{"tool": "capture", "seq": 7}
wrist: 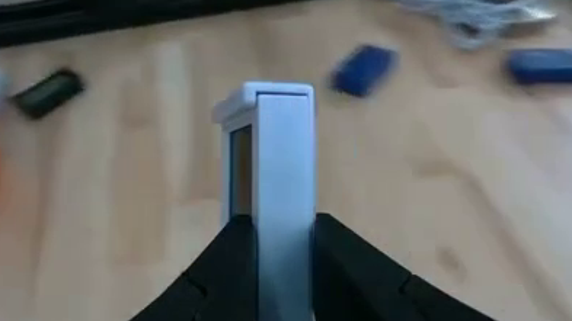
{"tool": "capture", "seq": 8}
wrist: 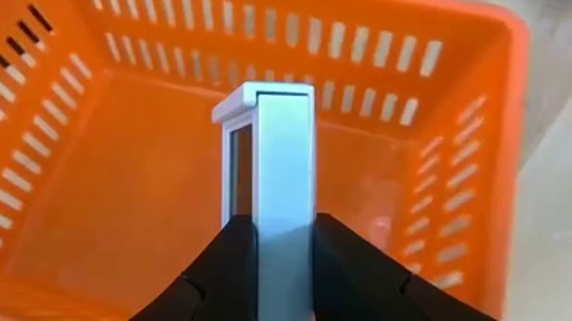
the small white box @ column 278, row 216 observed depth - 10.1cm
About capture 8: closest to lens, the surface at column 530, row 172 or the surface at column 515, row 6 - The surface at column 530, row 172
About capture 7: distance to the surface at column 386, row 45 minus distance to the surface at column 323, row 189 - 13.8cm
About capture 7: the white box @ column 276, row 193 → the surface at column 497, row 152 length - 31.0cm
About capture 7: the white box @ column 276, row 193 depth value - 10.3cm
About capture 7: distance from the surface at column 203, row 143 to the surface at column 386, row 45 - 21.9cm
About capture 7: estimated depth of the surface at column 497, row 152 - 36.9cm
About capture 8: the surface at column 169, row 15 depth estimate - 15.9cm
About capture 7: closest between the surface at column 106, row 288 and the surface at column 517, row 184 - The surface at column 106, row 288
